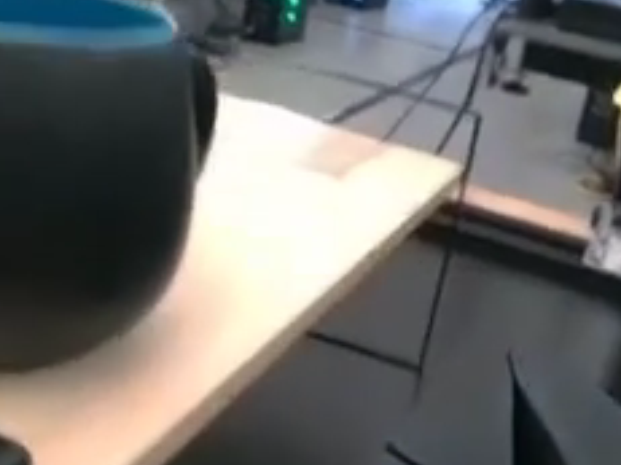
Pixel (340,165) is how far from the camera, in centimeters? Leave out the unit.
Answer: 51.4
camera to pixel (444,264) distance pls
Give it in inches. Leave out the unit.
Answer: 29.5
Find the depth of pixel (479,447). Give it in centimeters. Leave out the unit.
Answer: 7.4
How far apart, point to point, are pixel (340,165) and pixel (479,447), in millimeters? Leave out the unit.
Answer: 444
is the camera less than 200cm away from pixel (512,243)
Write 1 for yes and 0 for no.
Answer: 1
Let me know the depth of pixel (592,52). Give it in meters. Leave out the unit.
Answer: 1.193
